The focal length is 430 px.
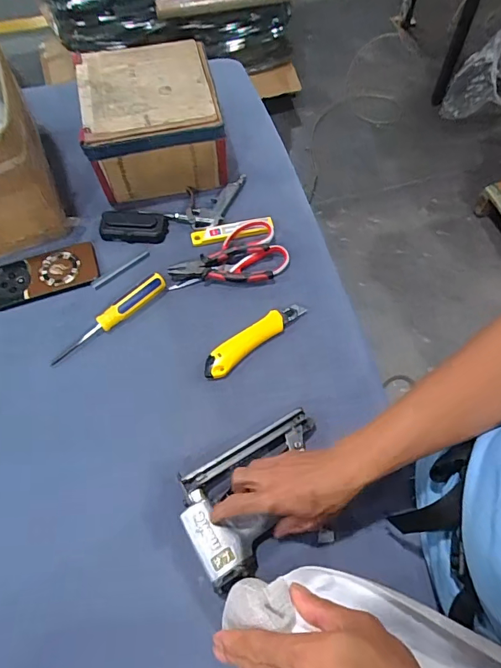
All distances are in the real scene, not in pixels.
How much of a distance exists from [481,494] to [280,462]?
19.5 centimetres

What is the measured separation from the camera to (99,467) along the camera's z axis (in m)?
0.566

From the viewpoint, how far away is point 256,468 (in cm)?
48.0

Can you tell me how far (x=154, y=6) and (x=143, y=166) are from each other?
4.300ft

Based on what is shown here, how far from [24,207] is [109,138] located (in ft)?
0.530

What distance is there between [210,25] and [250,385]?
1712mm

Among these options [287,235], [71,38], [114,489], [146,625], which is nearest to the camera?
[146,625]

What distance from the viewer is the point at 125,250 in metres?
0.699

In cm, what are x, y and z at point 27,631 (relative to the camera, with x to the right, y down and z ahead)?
(-25.1, 33.5, 48.5)

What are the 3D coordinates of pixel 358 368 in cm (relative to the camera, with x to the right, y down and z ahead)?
(15.2, 4.9, 60.8)

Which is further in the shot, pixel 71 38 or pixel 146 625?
pixel 71 38

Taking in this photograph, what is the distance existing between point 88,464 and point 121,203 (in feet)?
1.424

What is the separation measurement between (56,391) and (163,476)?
20.0 centimetres

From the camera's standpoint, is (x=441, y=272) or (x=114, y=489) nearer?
(x=114, y=489)

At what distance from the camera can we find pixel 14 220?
645 mm

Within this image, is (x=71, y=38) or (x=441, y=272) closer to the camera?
(x=441, y=272)

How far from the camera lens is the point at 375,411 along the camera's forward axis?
574mm

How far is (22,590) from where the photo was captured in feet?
1.663

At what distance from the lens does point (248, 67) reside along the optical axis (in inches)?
72.83

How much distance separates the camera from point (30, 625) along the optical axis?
0.488 meters

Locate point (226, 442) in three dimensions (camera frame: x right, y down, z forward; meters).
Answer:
(-0.031, 0.138, 0.548)

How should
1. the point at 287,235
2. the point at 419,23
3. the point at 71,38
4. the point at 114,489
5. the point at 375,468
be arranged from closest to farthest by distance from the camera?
the point at 375,468 < the point at 114,489 < the point at 287,235 < the point at 71,38 < the point at 419,23

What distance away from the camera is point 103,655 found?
18.67 inches
